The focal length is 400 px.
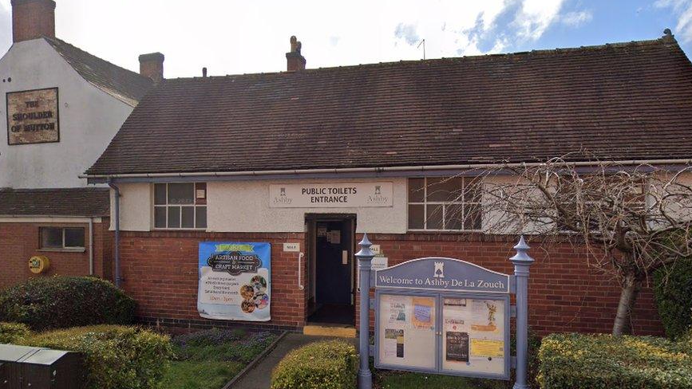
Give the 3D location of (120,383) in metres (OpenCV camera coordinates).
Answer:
(-2.46, 2.08, 4.47)

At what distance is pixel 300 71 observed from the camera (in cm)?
1216

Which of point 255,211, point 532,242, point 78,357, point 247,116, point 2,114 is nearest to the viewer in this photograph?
point 78,357

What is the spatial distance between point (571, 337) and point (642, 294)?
3713 millimetres

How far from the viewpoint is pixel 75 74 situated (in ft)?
46.3

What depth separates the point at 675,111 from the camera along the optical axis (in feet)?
25.8

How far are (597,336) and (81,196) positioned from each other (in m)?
14.3

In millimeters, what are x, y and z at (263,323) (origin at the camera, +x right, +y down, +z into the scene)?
(-1788, 2812, 8809)

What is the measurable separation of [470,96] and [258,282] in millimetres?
6552

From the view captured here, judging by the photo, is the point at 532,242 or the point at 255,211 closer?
the point at 532,242

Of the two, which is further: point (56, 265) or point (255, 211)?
point (56, 265)

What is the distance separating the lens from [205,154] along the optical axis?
957 cm

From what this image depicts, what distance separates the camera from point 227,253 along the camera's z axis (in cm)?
895

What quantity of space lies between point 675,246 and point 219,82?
11693 millimetres

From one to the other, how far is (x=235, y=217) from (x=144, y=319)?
3.36 meters

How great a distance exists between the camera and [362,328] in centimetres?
505

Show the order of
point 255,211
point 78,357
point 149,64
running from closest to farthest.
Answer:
point 78,357, point 255,211, point 149,64

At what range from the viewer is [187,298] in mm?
9282

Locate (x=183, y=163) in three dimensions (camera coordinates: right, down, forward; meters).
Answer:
(-3.72, -0.72, 9.35)

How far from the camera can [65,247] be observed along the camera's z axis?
12.4 m

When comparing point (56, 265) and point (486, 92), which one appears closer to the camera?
point (486, 92)

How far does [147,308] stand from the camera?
952 cm

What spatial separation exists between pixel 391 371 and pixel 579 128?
5.95 m
